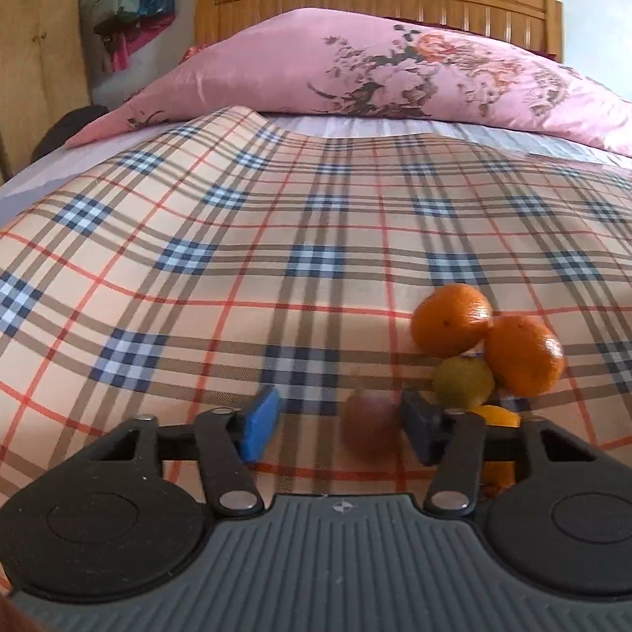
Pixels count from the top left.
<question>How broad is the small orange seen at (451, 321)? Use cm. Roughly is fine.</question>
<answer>4 cm</answer>
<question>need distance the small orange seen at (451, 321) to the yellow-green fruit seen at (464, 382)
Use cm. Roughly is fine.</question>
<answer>3 cm</answer>
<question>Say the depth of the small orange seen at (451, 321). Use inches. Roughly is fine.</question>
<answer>7 in</answer>
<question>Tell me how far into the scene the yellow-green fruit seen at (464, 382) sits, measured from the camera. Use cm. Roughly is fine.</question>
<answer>15 cm</answer>
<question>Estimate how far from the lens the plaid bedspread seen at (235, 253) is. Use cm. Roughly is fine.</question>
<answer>26 cm</answer>
